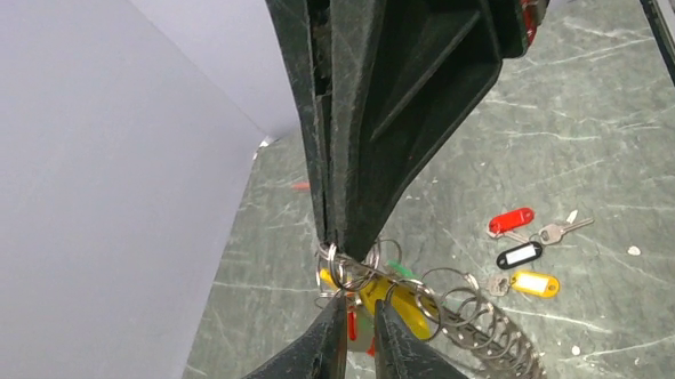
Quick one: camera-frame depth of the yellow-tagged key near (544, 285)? The yellow-tagged key near (544, 285) sits about 43.1 centimetres away.
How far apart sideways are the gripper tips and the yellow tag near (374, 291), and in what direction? I'd say 0.2 centimetres right.
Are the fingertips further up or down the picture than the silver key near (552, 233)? The fingertips are further down in the picture.
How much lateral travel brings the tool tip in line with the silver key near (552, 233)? Best guess: 18.8 centimetres right.
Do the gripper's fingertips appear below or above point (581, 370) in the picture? In the picture, the gripper's fingertips are above point (581, 370).
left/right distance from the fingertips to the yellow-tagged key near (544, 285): 17.0 centimetres right, approximately.
